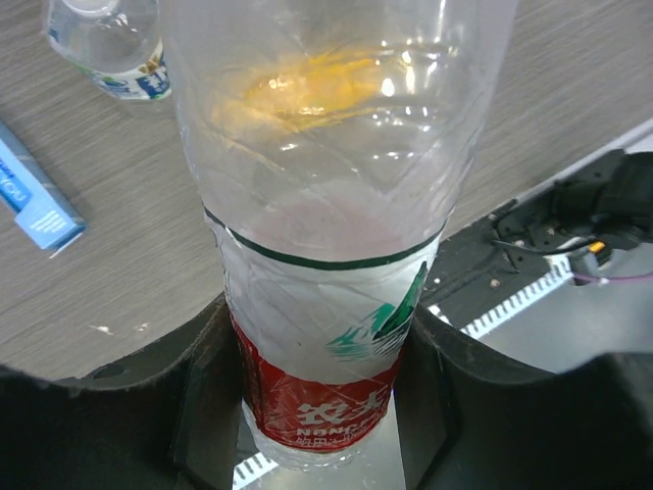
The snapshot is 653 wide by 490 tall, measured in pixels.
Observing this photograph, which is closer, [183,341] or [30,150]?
[183,341]

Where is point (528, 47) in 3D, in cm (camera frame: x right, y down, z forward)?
(23.6, -23.5, 46.6)

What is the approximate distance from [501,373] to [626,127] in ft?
1.915

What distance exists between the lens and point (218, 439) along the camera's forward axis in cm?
10.3

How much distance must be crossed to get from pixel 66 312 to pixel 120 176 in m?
0.145

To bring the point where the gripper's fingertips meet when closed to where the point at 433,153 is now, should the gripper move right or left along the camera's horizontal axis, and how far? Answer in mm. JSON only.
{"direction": "right", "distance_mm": 23}

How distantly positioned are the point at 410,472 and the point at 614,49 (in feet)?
1.939

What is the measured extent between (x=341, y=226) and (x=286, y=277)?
0.017 metres

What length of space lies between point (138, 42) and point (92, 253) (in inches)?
9.09

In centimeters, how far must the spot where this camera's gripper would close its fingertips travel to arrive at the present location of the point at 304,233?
7.4

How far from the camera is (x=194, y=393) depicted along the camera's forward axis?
84mm

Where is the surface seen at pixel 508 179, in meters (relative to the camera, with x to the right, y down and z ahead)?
(0.216, -0.081, 0.476)

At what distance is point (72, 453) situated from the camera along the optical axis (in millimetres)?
50

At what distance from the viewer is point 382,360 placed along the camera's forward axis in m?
0.101

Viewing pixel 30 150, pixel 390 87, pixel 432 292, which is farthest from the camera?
pixel 432 292

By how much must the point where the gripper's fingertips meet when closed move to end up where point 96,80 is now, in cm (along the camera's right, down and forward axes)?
(-15.6, -13.3, 12.3)

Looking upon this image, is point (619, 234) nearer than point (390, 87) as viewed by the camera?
No

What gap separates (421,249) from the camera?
0.082m

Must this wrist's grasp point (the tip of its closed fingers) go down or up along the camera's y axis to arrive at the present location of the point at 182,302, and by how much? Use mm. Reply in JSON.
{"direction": "down", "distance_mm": 39}

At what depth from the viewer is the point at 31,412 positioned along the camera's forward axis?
43mm

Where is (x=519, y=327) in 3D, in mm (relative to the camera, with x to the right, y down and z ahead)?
(240, 100, 496)

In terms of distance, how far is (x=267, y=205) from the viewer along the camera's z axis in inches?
3.10

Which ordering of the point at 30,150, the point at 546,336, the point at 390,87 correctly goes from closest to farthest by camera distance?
the point at 390,87, the point at 30,150, the point at 546,336

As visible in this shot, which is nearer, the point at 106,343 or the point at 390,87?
the point at 390,87

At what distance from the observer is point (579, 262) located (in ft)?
1.662

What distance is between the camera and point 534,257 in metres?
0.485
